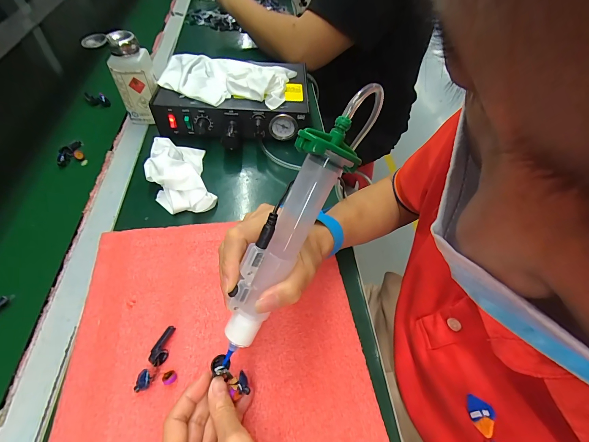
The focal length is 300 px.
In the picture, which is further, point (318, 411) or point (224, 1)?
point (224, 1)

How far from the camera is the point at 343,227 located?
0.317 m

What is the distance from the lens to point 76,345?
0.275 meters

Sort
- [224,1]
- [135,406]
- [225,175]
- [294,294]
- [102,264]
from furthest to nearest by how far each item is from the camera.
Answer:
[224,1] > [225,175] > [102,264] > [135,406] > [294,294]

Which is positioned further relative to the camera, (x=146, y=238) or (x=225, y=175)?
(x=225, y=175)

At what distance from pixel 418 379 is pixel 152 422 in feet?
0.816

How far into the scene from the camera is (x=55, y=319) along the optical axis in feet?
0.970

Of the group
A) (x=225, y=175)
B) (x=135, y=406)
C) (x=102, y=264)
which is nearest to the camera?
(x=135, y=406)

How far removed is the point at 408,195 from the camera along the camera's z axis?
351 mm

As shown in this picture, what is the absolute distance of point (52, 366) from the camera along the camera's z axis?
0.270 metres

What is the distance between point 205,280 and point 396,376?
0.247 meters

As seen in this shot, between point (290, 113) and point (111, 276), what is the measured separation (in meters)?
0.314

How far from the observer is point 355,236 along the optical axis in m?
0.338

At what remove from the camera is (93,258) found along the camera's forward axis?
0.338 meters

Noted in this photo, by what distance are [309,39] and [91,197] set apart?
45.8cm

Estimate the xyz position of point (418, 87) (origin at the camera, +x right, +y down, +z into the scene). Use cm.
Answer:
(35.4, -38.0, 84.1)

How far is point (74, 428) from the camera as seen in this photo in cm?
23.5

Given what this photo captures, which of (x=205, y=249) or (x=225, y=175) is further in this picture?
(x=225, y=175)

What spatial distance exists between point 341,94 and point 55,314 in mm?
712

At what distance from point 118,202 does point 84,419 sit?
0.810 ft

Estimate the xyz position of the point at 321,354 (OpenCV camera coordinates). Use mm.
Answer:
(26, 128, 284)

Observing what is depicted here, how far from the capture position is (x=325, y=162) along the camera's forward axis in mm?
190

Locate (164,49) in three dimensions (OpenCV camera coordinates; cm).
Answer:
(-28.6, -37.6, 65.0)
